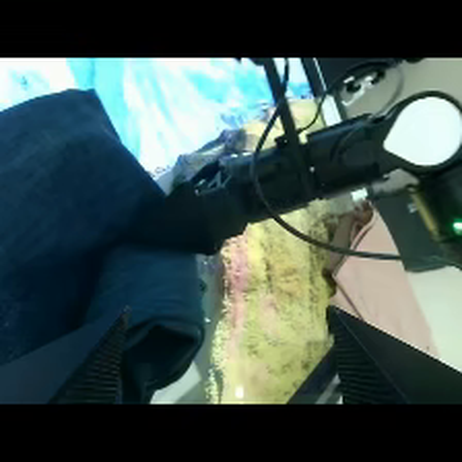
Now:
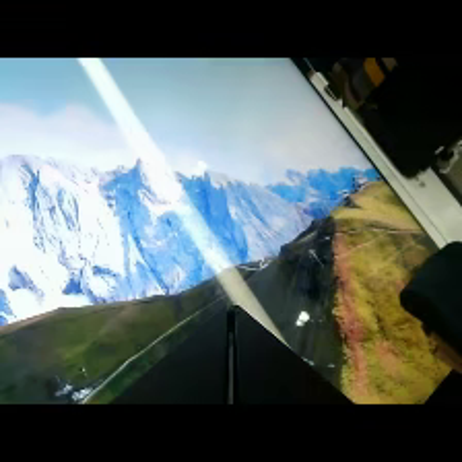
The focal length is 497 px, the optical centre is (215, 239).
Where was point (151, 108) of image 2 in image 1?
out of view
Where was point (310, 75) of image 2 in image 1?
out of view
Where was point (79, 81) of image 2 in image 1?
out of view
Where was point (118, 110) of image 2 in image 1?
out of view
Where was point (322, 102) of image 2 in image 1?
out of view
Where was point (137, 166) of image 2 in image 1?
out of view
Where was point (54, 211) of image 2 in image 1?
out of view
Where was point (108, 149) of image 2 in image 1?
out of view
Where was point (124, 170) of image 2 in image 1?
out of view
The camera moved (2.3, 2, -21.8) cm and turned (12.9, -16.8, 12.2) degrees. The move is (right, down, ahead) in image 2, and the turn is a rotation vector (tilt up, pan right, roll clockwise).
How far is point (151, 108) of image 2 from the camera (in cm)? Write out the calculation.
Match in image 1: out of view, so can't triangulate
Depth ~ 80.0 cm
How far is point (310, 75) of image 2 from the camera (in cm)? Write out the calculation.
Match in image 1: out of view, so can't triangulate
Depth ~ 109.6 cm
